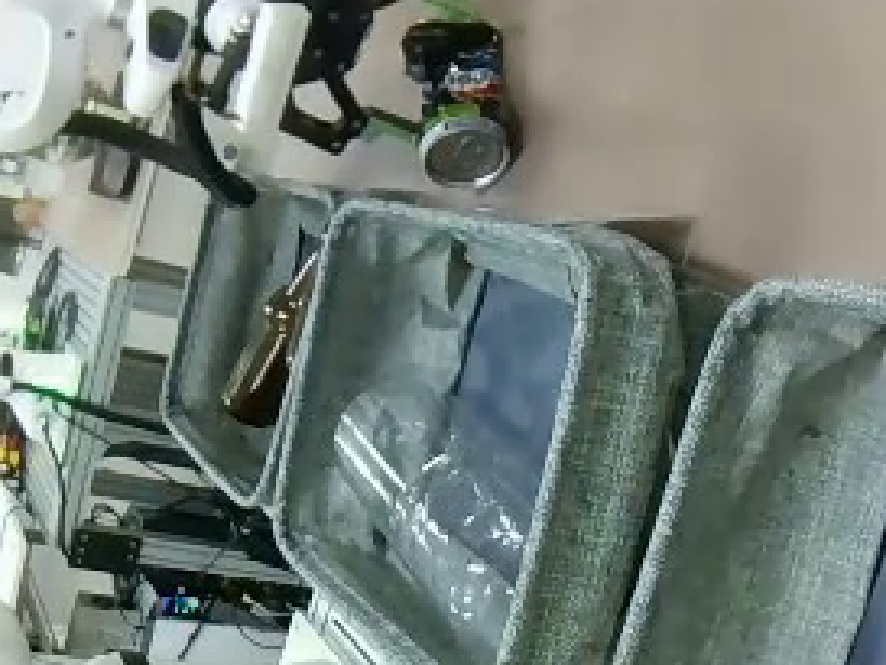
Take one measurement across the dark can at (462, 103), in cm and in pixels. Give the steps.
Actual span ≈ 5.7 cm
Edge pixels: (422, 111), (508, 96)
Span in the image = sqrt((508 - 422)^2 + (111 - 96)^2) = 87 px
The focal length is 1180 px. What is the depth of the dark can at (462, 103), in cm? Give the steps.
Depth = focal length * actual span / span in the image = 1180 * 5.7 / 87 = 77.3 cm
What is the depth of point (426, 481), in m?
0.725
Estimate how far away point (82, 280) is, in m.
2.520
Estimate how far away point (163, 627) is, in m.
2.941
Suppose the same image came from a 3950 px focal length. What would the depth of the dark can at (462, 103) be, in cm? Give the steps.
Depth = focal length * actual span / span in the image = 3950 * 5.7 / 87 = 258.8 cm
